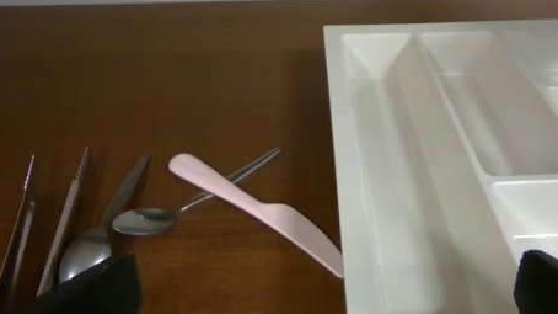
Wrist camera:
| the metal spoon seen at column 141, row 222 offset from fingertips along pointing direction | 15 centimetres. |
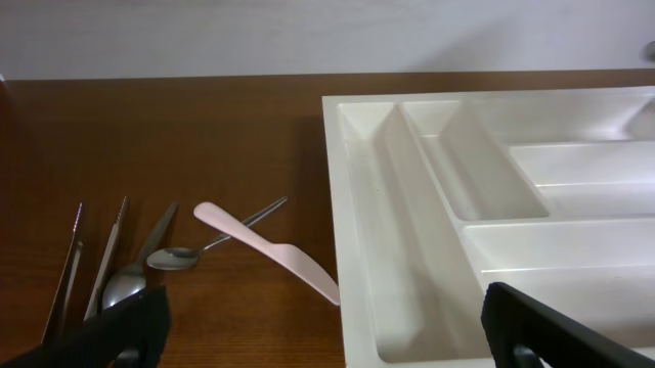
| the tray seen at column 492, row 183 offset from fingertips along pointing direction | 23 centimetres. |
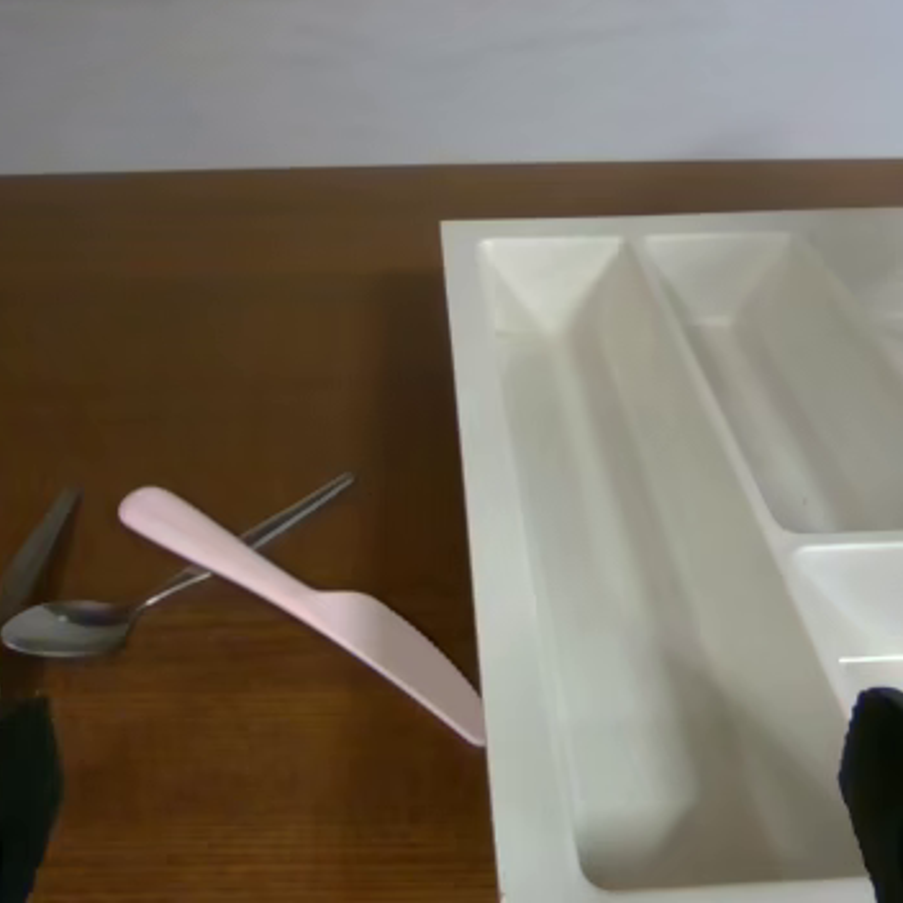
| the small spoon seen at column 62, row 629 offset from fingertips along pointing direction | 15 centimetres. |
